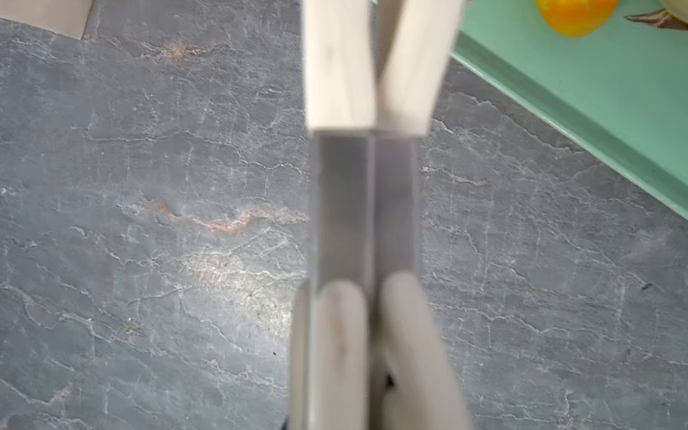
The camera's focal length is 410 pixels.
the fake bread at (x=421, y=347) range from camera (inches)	Can't see any fake bread.
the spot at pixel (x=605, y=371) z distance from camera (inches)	9.4
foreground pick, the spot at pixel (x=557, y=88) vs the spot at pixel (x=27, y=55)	spot at pixel (x=557, y=88)
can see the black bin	No.
